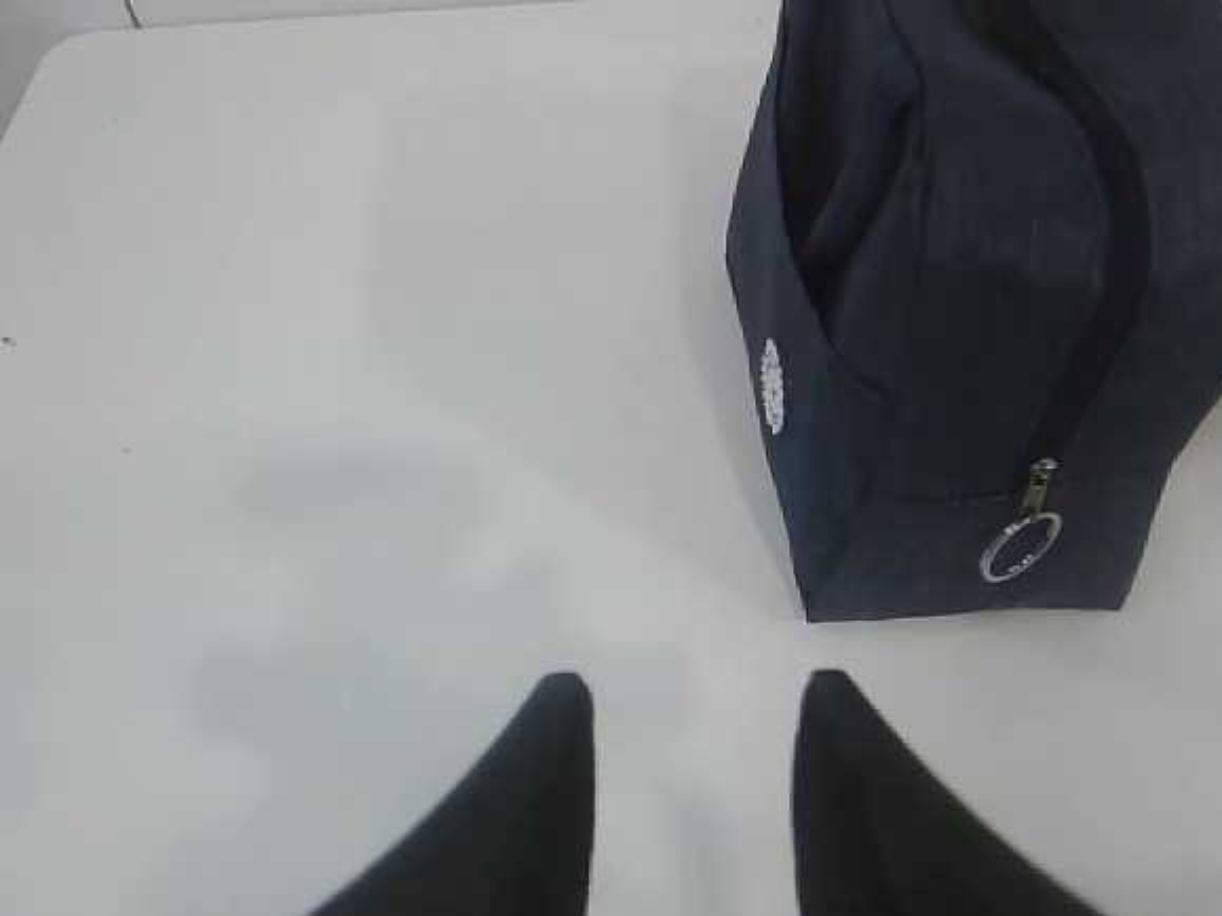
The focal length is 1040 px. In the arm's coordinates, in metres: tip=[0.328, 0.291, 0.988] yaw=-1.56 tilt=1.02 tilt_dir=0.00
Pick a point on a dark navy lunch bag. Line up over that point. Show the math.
Dark navy lunch bag: pixel (995, 277)
Spot straight below the gripper: below the image
Error right in the image ≈ 0.080 m
Error up in the image ≈ 0.154 m
Image right, in the arm's axes = (cos(yaw), sin(yaw)) = (cos(-1.56), sin(-1.56)) = (0.011, -1.000)
Image up, in the arm's axes = (-sin(yaw), cos(yaw)) = (1.000, 0.011)
Move = error right · image right + error up · image up = 0.080 · (0.011, -1.000) + 0.154 · (1.000, 0.011) = (0.155, -0.078) m
Goal = tip + move = (0.328, 0.291) + (0.155, -0.078) = (0.483, 0.213) m
Distance to move = √(0.155² + (-0.078)²) = 0.174 m
Lined up to begin with (within 0.02 m)? 0.174 ≥ 0.02, so no
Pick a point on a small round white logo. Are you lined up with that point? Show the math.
Small round white logo: pixel (771, 387)
Spot straight below the gripper: below the image
Error right in the image ≈ 0.034 m
Error up in the image ≈ 0.207 m
Image right, in the arm's axes = (cos(yaw), sin(yaw)) = (cos(-1.56), sin(-1.56)) = (0.011, -1.000)
Image up, in the arm's axes = (-sin(yaw), cos(yaw)) = (1.000, 0.011)
Move = error right · image right + error up · image up = 0.034 · (0.011, -1.000) + 0.207 · (1.000, 0.011) = (0.207, -0.032) m
Goal = tip + move = (0.328, 0.291) + (0.207, -0.032) = (0.535, 0.259) m
Distance to move = √(0.207² + (-0.032)²) = 0.209 m
Lined up (within 0.02 m)? 0.209 ≥ 0.02, so no
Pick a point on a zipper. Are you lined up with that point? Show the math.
Zipper: pixel (1119, 290)
Spot straight below the gripper: below the image
Error right in the image ≈ 0.114 m
Error up in the image ≈ 0.156 m
Image right, in the arm's axes = (cos(yaw), sin(yaw)) = (cos(-1.56), sin(-1.56)) = (0.011, -1.000)
Image up, in the arm's axes = (-sin(yaw), cos(yaw)) = (1.000, 0.011)
Move = error right · image right + error up · image up = 0.114 · (0.011, -1.000) + 0.156 · (1.000, 0.011) = (0.157, -0.112) m
Goal = tip + move = (0.328, 0.291) + (0.157, -0.112) = (0.485, 0.179) m
Distance to move = √(0.157² + (-0.112)²) = 0.193 m
Lined up (within 0.02 m)? 0.193 ≥ 0.02, so no
